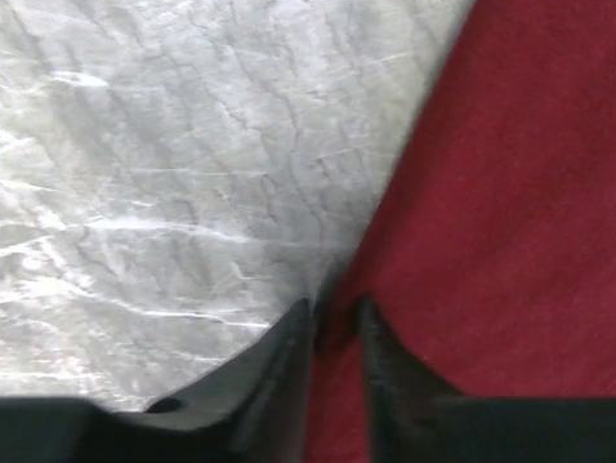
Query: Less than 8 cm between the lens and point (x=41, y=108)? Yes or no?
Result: No
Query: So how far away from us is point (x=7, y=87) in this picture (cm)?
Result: 11.9
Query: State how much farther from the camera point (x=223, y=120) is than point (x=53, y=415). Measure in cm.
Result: 8.8
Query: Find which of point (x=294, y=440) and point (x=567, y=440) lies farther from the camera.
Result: point (x=294, y=440)
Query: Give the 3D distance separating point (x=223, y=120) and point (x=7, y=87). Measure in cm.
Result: 4.7
